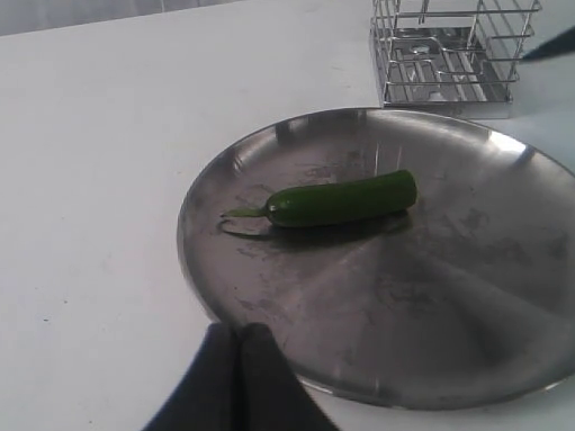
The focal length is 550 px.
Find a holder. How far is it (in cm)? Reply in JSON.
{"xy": [452, 37], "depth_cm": 56.7}
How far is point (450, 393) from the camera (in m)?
0.26
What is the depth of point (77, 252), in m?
0.36
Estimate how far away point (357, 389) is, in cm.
26.7
